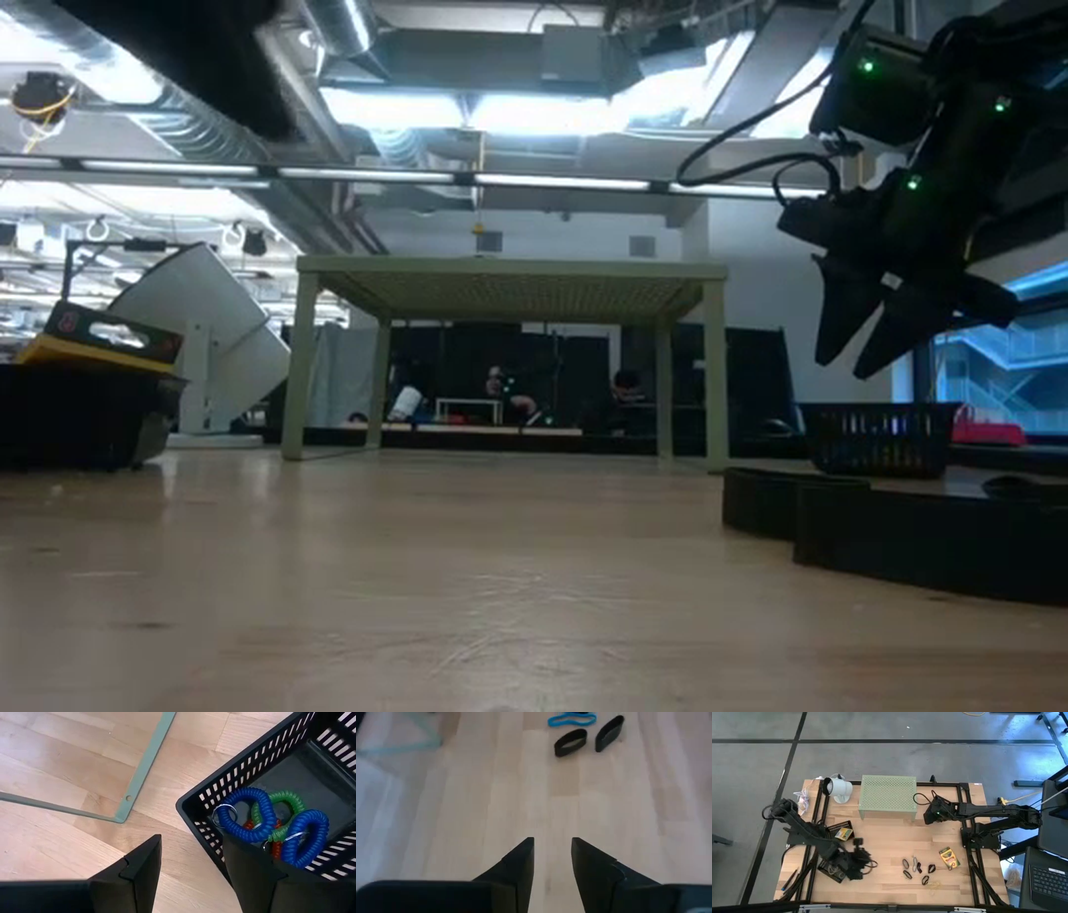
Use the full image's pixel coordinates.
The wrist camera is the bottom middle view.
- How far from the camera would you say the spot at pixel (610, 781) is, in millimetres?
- Somewhere near 255 mm.
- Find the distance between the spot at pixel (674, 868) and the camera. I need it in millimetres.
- I'd estimate 205 mm.
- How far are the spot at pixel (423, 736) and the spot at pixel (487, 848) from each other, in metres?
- Somewhere around 0.294 m.
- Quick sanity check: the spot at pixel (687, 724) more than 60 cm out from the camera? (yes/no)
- no
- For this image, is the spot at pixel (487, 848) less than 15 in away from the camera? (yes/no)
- yes
